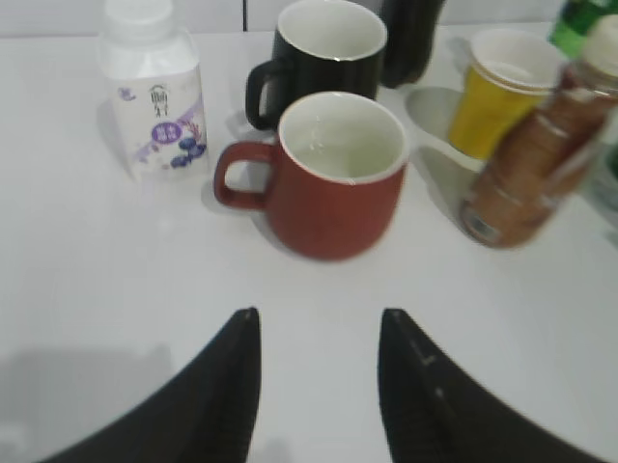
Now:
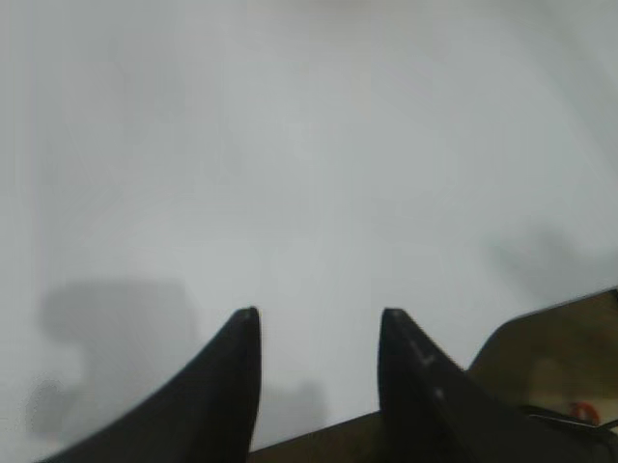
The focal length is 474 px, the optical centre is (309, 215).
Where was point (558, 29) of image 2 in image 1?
[599, 343]
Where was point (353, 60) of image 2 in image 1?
[351, 369]
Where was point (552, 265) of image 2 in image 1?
out of view
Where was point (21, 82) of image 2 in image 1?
out of view
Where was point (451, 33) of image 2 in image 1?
[471, 337]
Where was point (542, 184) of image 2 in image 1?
out of view
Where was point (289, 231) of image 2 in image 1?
out of view
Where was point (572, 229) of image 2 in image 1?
out of view
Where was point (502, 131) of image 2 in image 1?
out of view
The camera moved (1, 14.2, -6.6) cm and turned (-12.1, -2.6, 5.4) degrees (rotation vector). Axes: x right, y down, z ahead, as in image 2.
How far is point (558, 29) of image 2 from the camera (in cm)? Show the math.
Match in image 1: (599, 343)
Lens distortion: small
Without the rotation = (599, 343) rotated by (12.1, 2.6, -5.4) degrees = (627, 214)
Disparity in y = 214 − 29 = 185 px
Pixels from centre = 214 − 215 = -1 px
Depth = (focal length × move down − pixels from centre × move ahead) / disparity = (474 × 14.2 − (-1) × (-6.6)) / 185 = (6730.8 − 6.6) / 185 = 6724.2 / 185 = 36.3 cm
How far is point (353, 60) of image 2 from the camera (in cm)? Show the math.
Match in image 1: (351, 369)
Lens distortion: small
Without the rotation = (351, 369) rotated by (12.1, 2.6, -5.4) degrees = (380, 259)
Disparity in y = 259 − 60 = 199 px
Pixels from centre = 259 − 215 = 44 px
Depth = (focal length × move down − pixels from centre × move ahead) / disparity = (474 × 14.2 − 44 × (-6.6)) / 199 = (6730.8 − (-290.4)) / 199 = 7021.2 / 199 = 35.3 cm
